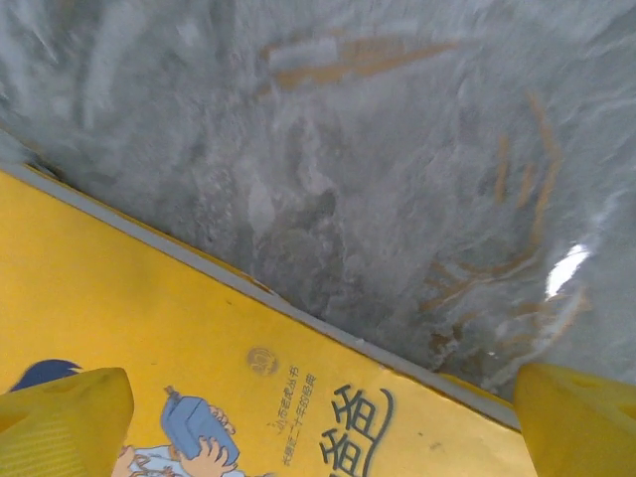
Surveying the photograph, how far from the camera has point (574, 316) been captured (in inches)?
4.26

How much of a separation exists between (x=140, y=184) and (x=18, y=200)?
0.036 meters

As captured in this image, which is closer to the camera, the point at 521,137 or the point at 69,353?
the point at 521,137

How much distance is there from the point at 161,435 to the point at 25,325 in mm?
58

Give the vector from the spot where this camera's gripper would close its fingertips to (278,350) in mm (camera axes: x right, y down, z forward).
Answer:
(-12, -5, 14)

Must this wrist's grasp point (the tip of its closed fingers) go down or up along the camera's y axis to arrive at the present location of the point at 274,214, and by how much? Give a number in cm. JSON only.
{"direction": "up", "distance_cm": 4.3}

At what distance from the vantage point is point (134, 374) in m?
0.121

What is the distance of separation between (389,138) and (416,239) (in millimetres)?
30

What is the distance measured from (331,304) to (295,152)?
1.84 inches

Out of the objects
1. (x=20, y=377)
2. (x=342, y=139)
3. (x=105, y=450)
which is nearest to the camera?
(x=105, y=450)

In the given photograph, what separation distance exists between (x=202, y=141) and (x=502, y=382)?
0.375 feet

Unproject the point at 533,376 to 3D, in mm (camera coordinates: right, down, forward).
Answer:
(48, 31, 87)

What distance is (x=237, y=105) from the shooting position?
4.26 inches

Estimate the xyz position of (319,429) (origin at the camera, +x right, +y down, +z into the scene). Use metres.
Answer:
(0.000, 0.054, 0.108)

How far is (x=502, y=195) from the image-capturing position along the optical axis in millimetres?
104

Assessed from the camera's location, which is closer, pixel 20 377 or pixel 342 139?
pixel 342 139

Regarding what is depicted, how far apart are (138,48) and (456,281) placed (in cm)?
11.3

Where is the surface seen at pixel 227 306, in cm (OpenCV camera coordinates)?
(-2.6, 1.9, 11.0)

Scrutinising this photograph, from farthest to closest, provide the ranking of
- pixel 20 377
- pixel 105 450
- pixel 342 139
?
1. pixel 20 377
2. pixel 342 139
3. pixel 105 450

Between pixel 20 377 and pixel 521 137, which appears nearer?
pixel 521 137

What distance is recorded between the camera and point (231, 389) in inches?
4.46

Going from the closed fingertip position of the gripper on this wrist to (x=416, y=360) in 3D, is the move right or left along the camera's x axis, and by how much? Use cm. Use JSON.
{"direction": "right", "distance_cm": 2.9}

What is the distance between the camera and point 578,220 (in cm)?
10.2

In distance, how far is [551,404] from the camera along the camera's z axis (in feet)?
0.266

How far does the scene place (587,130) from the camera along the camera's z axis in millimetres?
97

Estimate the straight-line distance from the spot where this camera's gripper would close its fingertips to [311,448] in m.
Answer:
0.029

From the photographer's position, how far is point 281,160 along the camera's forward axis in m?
0.109
